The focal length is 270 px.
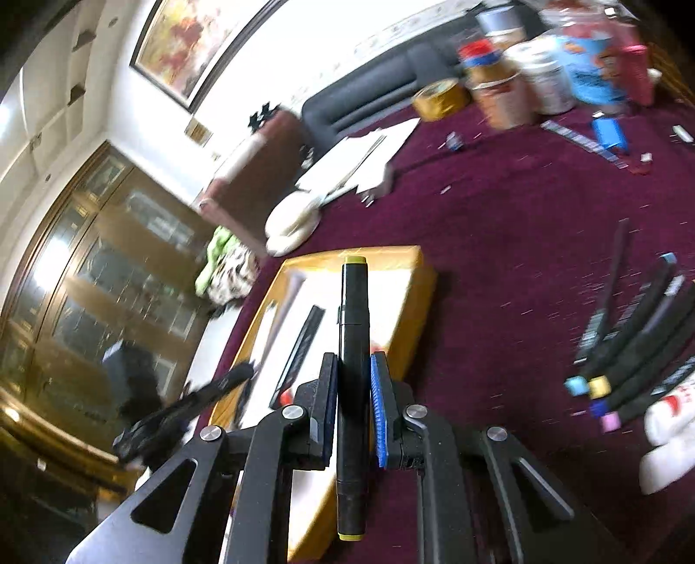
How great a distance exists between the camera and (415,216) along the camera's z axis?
0.313 metres

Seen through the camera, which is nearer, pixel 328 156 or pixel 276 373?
pixel 276 373

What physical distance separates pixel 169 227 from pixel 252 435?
10.999ft

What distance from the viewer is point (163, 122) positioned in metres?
1.726

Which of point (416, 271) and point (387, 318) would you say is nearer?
point (416, 271)

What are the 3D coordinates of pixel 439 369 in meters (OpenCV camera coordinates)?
(0.073, 0.061, 0.200)

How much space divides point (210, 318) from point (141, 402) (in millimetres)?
2969

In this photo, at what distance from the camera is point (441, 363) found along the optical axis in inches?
7.96

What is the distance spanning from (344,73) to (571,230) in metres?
1.723

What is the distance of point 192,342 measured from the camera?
2662mm

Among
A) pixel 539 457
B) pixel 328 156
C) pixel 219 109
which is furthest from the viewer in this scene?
pixel 219 109

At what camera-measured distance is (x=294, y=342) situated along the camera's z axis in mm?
329

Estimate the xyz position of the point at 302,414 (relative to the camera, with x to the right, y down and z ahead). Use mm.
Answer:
(-14, 37, 75)

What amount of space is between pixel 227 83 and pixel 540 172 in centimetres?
217.2

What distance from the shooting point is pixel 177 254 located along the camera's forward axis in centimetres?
263.4

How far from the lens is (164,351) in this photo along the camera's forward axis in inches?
93.83

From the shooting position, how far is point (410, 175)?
0.367m

